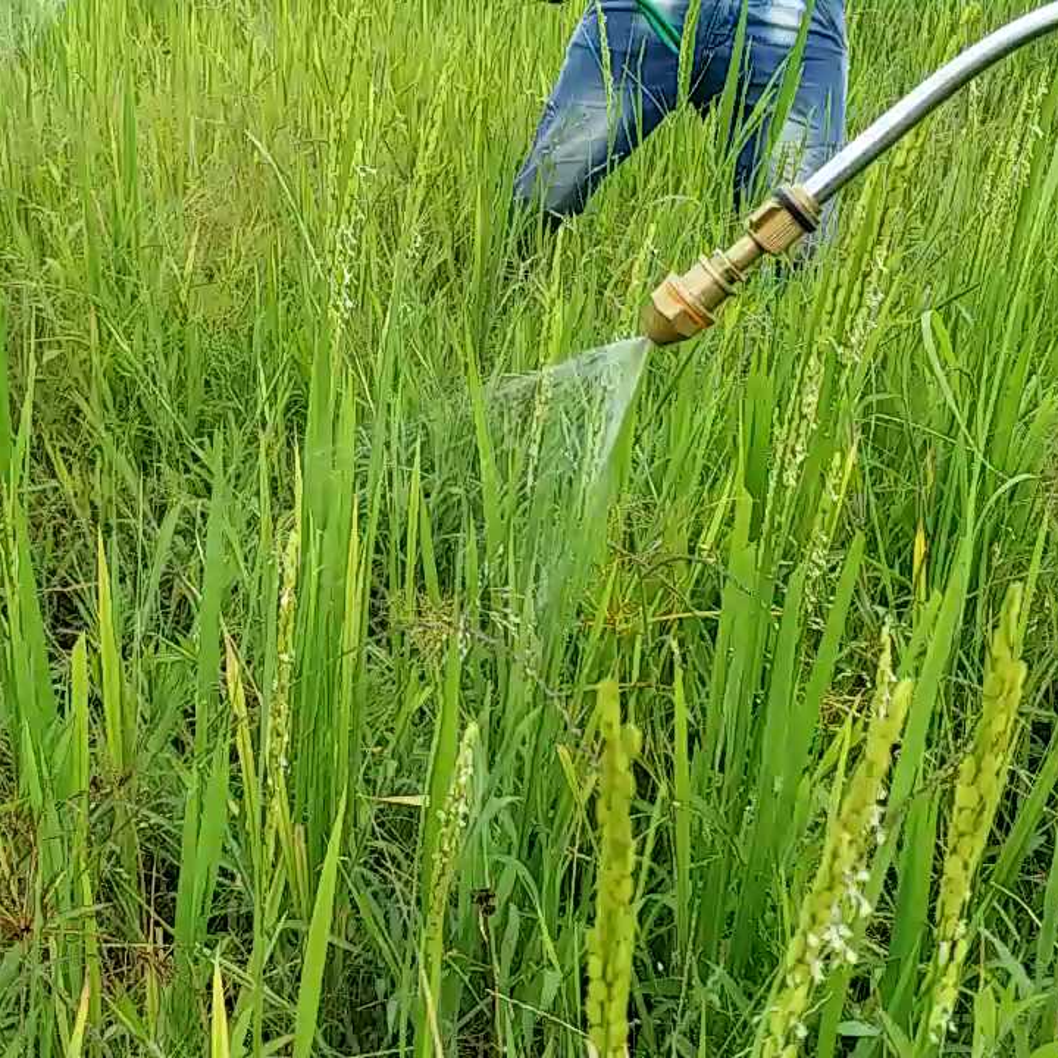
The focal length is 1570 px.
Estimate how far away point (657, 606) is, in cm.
58.0
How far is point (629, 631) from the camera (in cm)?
55.6
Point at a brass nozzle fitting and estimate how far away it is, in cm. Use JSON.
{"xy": [726, 268], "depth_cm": 43.5}
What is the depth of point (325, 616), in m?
0.51
